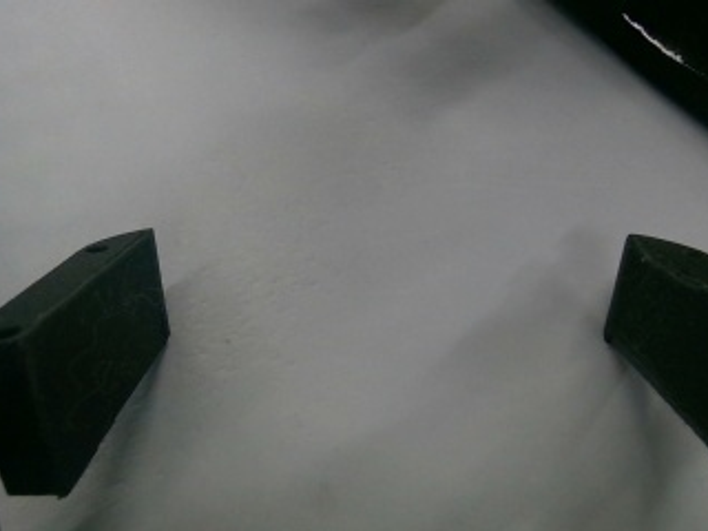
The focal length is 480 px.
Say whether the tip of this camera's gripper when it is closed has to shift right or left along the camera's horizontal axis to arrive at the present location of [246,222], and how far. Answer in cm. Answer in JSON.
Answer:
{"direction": "left", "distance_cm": 3.5}

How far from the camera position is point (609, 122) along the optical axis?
124 millimetres

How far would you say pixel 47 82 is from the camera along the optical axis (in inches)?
4.91

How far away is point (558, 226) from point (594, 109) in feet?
0.127

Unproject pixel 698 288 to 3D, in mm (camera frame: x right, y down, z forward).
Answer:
(49, 3, 68)

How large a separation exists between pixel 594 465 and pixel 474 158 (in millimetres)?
72

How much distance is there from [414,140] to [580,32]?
6.5cm

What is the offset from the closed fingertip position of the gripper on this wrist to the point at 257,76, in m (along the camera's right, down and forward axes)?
(-0.036, -0.052, 0.015)

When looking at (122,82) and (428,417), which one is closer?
(428,417)

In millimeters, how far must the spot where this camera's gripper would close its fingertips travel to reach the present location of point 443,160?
31

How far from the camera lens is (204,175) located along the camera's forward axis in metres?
0.114

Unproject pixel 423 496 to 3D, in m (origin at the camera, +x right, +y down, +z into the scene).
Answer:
(0.013, 0.042, 0.087)

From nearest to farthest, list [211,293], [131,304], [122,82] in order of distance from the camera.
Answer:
[131,304] < [211,293] < [122,82]

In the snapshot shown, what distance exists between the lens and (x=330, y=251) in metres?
0.107

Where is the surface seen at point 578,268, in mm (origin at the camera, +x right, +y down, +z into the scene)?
(50, 1, 106)

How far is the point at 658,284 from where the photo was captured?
7.6 centimetres

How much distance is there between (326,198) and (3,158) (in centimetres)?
7.9

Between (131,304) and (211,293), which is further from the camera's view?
(211,293)

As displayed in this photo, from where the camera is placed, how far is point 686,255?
0.256 feet

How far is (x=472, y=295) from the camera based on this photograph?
0.103 meters

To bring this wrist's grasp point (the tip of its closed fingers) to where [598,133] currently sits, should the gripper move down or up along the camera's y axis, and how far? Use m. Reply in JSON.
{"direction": "up", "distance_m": 0.036}

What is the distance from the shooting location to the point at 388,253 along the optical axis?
0.107m

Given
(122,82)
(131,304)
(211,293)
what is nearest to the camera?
(131,304)

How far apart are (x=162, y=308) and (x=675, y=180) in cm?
12.2

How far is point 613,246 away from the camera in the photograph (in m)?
0.109

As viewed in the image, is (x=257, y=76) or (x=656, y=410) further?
(x=257, y=76)

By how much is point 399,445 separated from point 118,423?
2.11 inches
